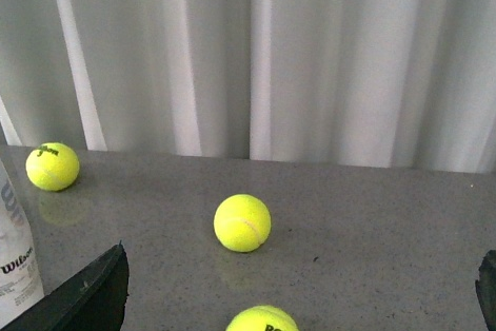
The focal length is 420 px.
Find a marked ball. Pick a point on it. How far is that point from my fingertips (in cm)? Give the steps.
Where the fingertips would meet: pixel (294, 259), depth ≈ 10.0 cm
Marked ball: pixel (52, 164), depth ≈ 57.7 cm
Ahead = object depth - fingertip depth = 57.7 - 10.0 = 47.7 cm
Right of the fingertips ≈ -29.7 cm
Down from the fingertips ≈ -2.3 cm
Distance = √(ahead² + right² + down²) = √(47.7² + (-29.7)² + (-2.3)²) = 56.2 cm
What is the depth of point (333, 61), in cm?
63.7
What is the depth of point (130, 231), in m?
0.538
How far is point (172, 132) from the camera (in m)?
0.719
